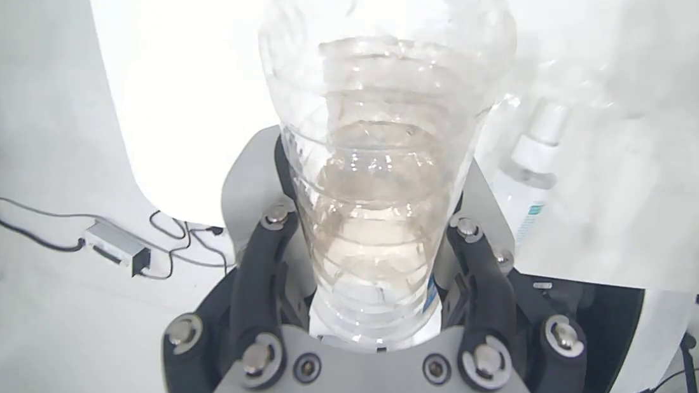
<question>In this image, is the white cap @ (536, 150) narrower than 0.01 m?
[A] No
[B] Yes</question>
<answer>[A] No</answer>
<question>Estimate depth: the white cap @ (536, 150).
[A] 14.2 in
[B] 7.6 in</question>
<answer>[B] 7.6 in</answer>
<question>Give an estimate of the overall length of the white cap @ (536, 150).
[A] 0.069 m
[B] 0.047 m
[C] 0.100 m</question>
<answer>[B] 0.047 m</answer>
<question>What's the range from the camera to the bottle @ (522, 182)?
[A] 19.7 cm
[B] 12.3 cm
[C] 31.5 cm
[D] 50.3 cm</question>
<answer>[A] 19.7 cm</answer>
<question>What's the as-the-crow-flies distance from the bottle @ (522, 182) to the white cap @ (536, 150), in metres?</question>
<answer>0.023 m</answer>
